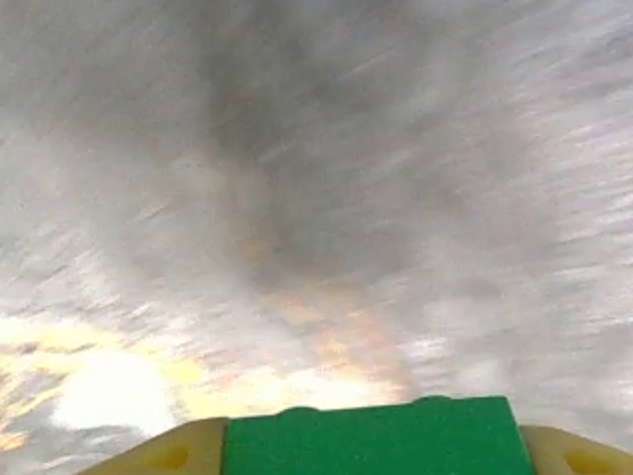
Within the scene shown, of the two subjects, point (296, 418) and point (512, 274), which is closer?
point (296, 418)

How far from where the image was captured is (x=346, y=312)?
0.144 m

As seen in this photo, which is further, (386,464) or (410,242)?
(410,242)

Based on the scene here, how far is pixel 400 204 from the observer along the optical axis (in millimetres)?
137

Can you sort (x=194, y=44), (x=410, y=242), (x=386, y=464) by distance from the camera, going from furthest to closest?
(x=410, y=242), (x=194, y=44), (x=386, y=464)

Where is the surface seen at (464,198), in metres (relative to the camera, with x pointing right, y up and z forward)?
(0.026, 0.007, 0.138)

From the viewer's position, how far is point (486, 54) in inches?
5.03

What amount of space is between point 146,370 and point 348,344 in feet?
0.119

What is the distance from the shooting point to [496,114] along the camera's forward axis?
13.3 cm

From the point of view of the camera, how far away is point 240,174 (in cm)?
13.0

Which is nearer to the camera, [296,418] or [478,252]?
[296,418]

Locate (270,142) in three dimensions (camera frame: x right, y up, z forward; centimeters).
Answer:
(-0.7, 1.6, 12.9)

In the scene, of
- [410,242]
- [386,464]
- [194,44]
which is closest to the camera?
[386,464]

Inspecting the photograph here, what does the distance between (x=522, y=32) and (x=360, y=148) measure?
3.3 centimetres

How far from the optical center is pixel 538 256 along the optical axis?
14.6 cm

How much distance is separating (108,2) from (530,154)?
7.5cm

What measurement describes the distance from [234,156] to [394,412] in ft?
0.206

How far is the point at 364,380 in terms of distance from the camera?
151mm

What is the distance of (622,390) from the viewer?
163 mm

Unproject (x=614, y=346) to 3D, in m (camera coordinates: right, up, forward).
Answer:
(0.061, -0.022, 0.157)

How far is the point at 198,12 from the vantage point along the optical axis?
11.8 cm

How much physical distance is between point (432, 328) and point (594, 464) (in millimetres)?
69

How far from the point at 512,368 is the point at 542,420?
1.6 centimetres
